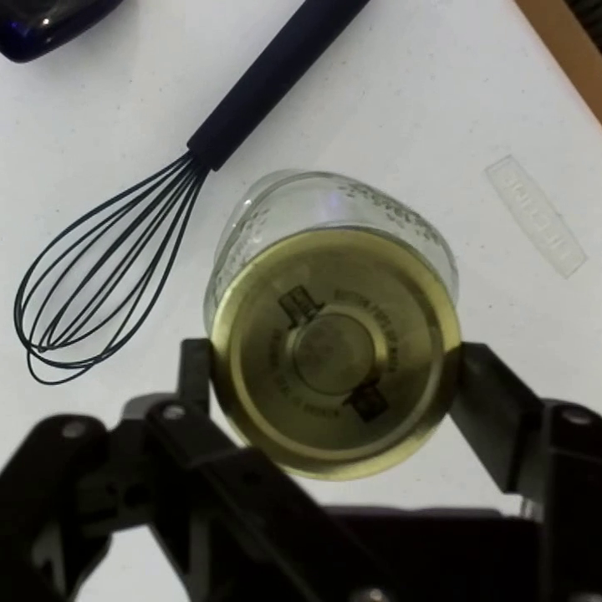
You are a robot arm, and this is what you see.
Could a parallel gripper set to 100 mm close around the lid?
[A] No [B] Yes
B
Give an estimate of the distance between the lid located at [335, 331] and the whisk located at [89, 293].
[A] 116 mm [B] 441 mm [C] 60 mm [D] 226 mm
D
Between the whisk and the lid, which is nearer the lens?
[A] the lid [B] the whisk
A
